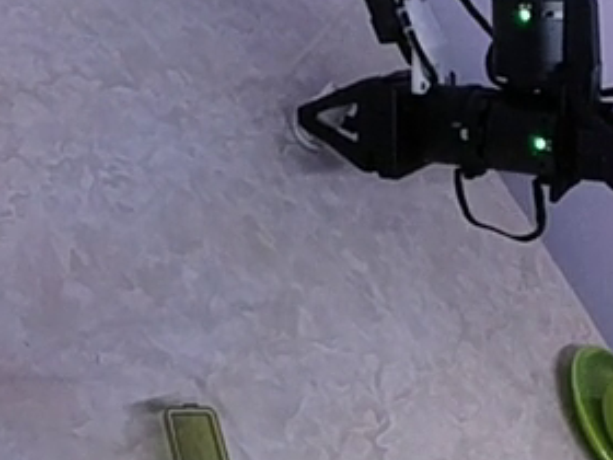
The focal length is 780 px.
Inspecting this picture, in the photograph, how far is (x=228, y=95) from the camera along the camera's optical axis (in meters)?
0.581

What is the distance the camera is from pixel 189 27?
604 mm

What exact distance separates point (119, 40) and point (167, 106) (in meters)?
0.063

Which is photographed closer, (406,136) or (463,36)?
(406,136)

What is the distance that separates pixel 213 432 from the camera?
36.7cm

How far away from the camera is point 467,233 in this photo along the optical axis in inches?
27.08

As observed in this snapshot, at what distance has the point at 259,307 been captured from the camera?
0.469 meters

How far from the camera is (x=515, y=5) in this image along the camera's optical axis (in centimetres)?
45.2

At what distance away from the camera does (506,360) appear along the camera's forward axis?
60.7cm

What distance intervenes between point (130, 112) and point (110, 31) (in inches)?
3.12

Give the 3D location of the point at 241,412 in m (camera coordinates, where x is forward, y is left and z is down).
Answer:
(0.411, 0.035, 0.099)

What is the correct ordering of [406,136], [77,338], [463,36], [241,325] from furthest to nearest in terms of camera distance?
[463,36] > [406,136] > [241,325] > [77,338]

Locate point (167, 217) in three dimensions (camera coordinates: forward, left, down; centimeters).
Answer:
(46.2, 8.4, -0.7)

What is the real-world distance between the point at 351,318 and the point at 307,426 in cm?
10.3

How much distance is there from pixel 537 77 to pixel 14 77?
12.73 inches

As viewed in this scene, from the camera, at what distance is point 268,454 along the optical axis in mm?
405

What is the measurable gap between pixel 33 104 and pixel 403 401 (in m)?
0.300

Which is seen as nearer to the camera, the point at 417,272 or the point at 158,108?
the point at 158,108

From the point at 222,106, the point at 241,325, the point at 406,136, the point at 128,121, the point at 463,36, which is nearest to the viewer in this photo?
the point at 241,325

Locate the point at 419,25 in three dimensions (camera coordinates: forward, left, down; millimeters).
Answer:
(522, -79, -142)

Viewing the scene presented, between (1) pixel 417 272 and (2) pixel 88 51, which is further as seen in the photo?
(1) pixel 417 272

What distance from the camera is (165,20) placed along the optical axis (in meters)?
0.585

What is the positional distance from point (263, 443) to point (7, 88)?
0.254 metres
